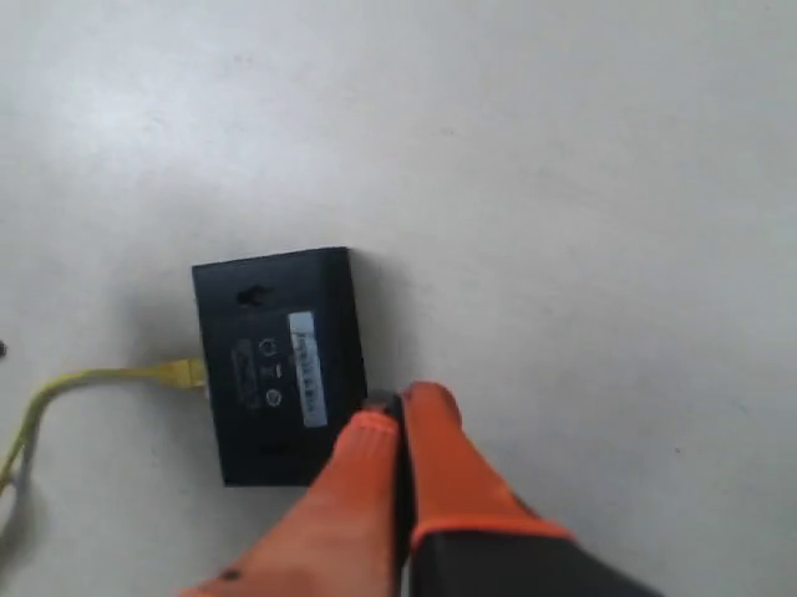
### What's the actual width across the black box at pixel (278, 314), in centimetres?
5.8 cm

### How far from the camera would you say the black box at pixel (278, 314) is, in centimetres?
22.2 cm

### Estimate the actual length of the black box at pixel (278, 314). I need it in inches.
3.2 in

